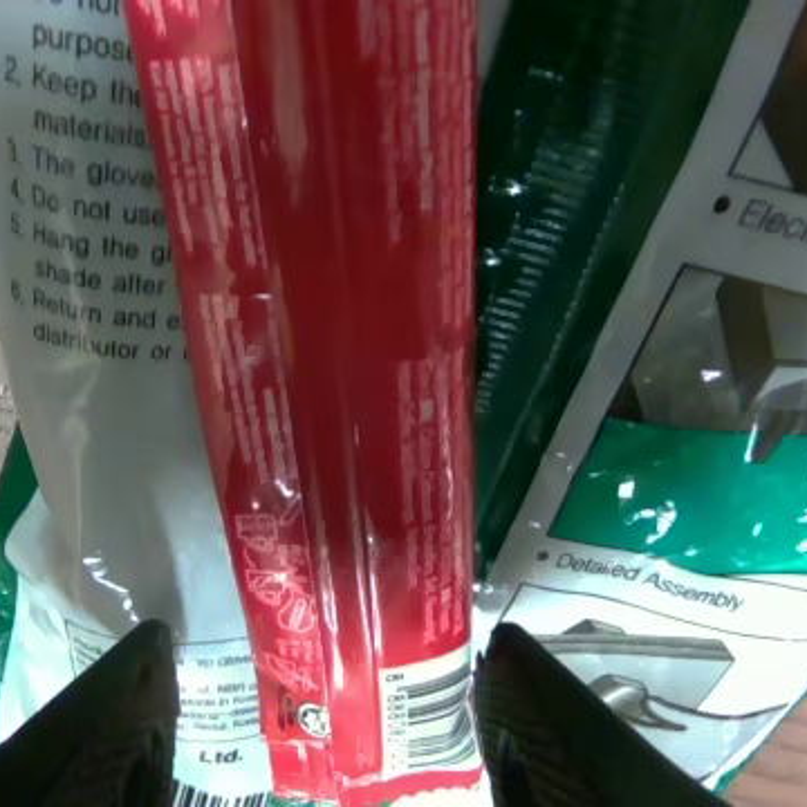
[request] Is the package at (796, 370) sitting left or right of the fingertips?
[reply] right
